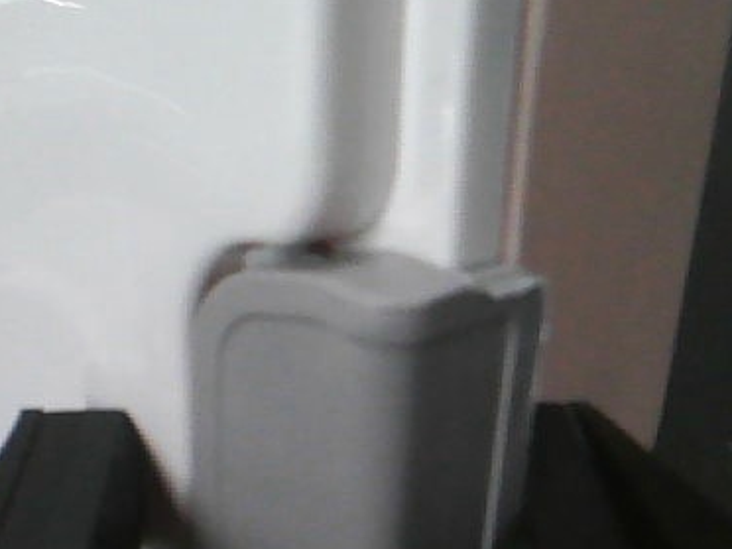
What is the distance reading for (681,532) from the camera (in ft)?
0.281

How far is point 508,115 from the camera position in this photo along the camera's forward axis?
84 mm

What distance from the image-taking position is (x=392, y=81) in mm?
82

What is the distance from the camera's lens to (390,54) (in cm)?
8.1

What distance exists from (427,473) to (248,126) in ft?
0.110

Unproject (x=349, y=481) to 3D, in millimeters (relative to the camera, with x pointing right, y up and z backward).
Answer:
(-2, -18, -85)

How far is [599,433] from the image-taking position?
0.100 meters

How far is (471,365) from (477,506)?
0.015 m

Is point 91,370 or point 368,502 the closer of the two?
point 368,502

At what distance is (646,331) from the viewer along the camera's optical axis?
0.120m

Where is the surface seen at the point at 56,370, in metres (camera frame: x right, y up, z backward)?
(-0.037, -0.012, -0.116)

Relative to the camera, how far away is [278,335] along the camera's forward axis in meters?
0.084

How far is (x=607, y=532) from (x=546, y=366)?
0.80 inches

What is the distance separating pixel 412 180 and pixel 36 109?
1.74 inches

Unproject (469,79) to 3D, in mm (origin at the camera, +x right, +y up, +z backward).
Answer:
(9, 16, -81)

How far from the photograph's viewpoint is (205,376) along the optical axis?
0.304ft

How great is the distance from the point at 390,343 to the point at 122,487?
33 millimetres

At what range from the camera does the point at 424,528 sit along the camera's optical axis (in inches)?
3.44

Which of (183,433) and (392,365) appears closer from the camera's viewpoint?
(392,365)

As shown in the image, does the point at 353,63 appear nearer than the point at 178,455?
Yes

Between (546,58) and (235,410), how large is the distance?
0.042m
